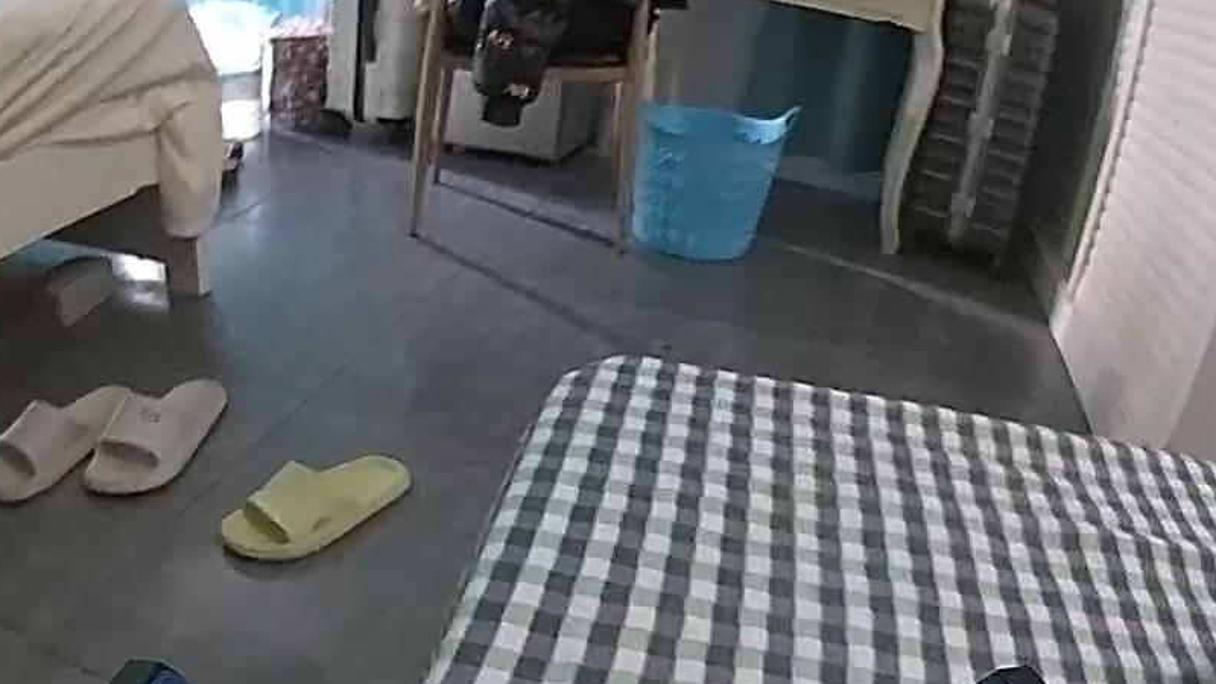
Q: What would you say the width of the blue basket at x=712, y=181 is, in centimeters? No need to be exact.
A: The blue basket at x=712, y=181: about 32 centimeters.
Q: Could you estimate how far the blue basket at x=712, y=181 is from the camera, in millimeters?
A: It's 1999 millimeters away.
